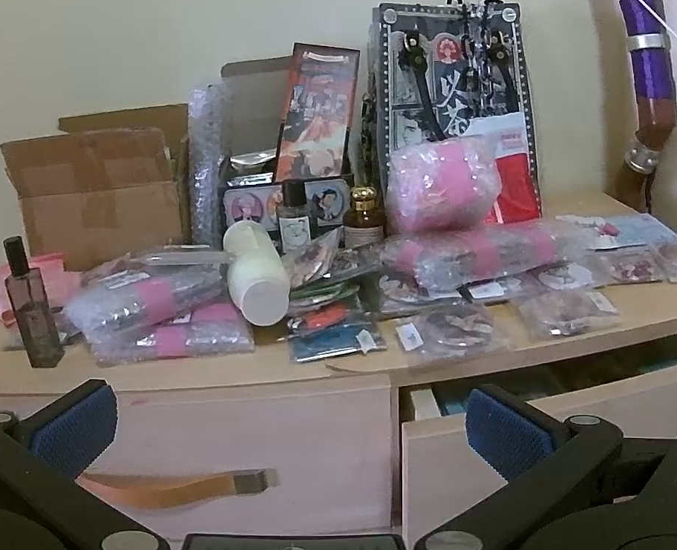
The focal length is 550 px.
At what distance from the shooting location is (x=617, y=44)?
2.201 feet

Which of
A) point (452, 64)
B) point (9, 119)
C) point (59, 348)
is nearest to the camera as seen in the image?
point (59, 348)

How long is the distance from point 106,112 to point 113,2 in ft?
0.492

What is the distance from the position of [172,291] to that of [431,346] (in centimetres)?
20.6

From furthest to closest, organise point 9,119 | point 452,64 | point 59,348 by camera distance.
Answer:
point 9,119, point 452,64, point 59,348

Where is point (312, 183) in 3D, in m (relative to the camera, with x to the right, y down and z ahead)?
(-0.028, -0.099, 0.595)

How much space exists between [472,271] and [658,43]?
1.392 ft

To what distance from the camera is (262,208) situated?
60.7 centimetres

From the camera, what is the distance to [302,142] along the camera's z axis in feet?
2.146

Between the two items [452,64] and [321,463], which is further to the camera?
[452,64]

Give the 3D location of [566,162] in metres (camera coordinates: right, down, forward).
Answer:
(0.334, -0.161, 0.748)

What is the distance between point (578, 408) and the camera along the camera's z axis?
0.335 metres

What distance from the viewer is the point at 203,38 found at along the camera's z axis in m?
0.648

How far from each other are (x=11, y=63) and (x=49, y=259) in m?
0.309

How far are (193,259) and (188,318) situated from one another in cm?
4.8

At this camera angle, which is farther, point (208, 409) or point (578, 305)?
point (578, 305)

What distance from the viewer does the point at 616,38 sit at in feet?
2.194

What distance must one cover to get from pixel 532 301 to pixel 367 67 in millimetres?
385

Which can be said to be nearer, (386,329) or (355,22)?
(386,329)

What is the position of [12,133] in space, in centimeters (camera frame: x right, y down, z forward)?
(-45.7, -19.8, 66.6)

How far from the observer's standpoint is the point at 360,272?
0.472 meters

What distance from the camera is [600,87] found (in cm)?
70.9

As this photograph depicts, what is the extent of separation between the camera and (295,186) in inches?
22.68
